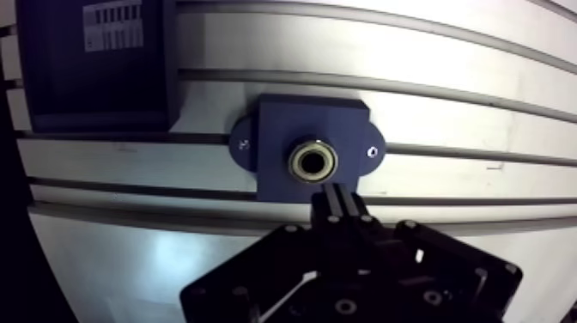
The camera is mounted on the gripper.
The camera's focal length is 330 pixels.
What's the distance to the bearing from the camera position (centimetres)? About 22.8 cm.
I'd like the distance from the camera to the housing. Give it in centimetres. About 21.8 cm.
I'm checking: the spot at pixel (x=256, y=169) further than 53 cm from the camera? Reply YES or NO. NO.
